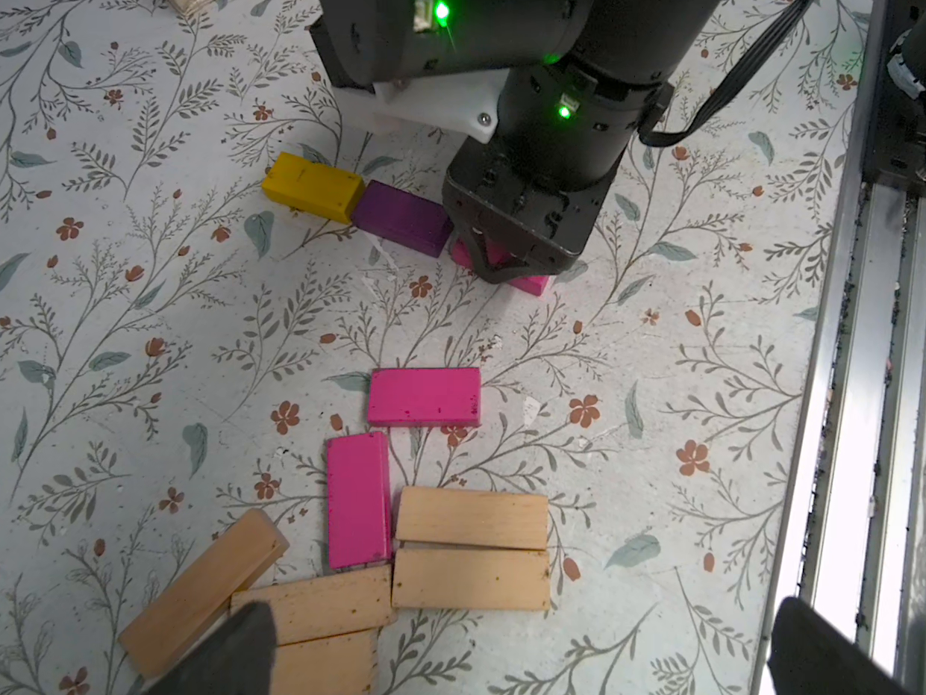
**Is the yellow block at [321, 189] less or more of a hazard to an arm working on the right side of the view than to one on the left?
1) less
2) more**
1

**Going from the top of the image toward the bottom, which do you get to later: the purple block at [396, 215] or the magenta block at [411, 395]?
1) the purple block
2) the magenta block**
2

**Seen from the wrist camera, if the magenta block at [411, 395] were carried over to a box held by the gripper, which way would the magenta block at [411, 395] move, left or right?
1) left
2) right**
2

